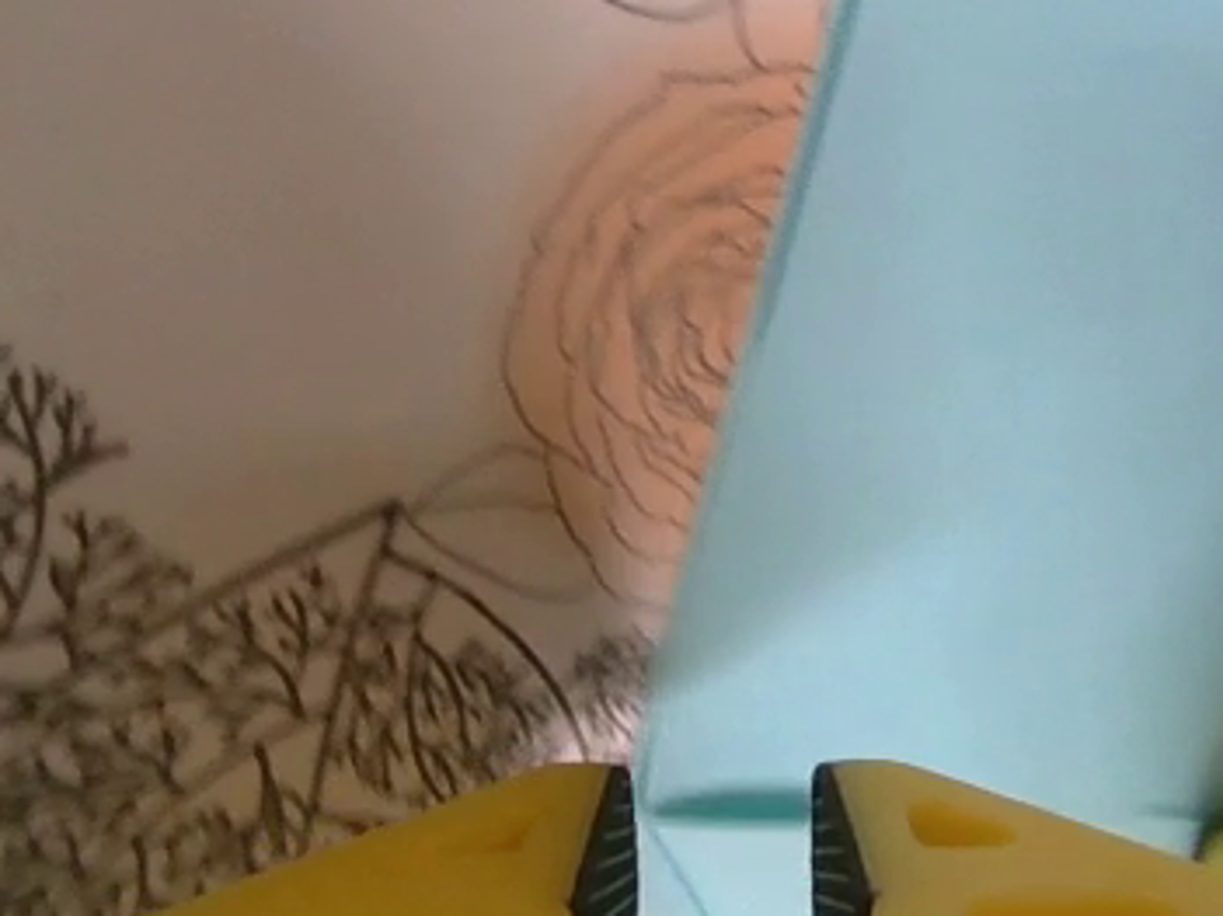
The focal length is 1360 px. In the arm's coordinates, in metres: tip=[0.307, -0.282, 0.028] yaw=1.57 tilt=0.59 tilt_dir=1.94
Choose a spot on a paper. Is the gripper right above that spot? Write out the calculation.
Paper: pixel (1137, 252)
Going straight down, the gripper lands at: (635, 737)
Gap right in the image ≈ 0.051 m
Gap up in the image ≈ 0.032 m
Image right, in the arm's axes = (cos(yaw), sin(yaw)) = (cos(1.57), sin(1.57)) = (0.001, 1.000)
Image up, in the arm's axes = (-sin(yaw), cos(yaw)) = (-1.000, 0.001)
Move = gap right × image right + gap up × image up = 0.051 × (0.001, 1.000) + 0.032 × (-1.000, 0.001) = (-0.032, 0.051) m
New position = tip + move = (0.307, -0.282) + (-0.032, 0.051) = (0.275, -0.231) m
Length of the move = √((-0.032)² + 0.051²) = 0.060 m
Lined up (within 0.02 m)? 0.060 ≥ 0.02, so no
